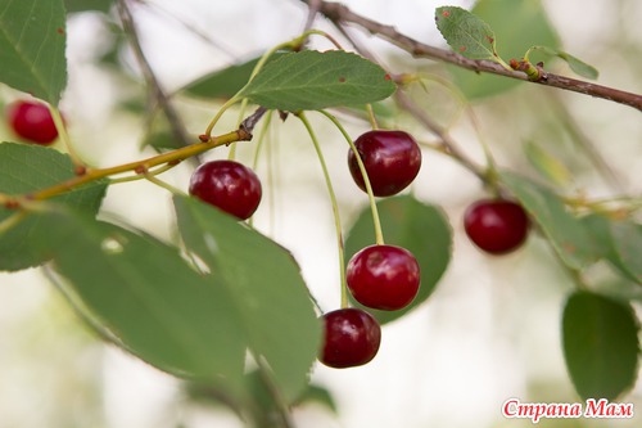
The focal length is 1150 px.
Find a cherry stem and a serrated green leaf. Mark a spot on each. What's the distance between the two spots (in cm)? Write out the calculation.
Cherry stem: at (333, 201), depth ≈ 29.4 cm
Serrated green leaf: at (148, 297), depth ≈ 21.3 cm
Gap in the image plane ≈ 4.0 cm
Depth gap = 29.4 - 21.3 = 8.1 cm
Straight-line distance = √(gap in the image plane² + depth gap²) = √(4.0² + 8.1²) = 9.0 cm
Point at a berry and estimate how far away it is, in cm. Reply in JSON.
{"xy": [383, 276], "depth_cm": 28.0}
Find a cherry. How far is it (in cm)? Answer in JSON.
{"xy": [385, 161], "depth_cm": 29.5}
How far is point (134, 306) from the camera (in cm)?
21.2
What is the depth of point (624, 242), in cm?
35.6
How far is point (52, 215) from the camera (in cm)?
22.3
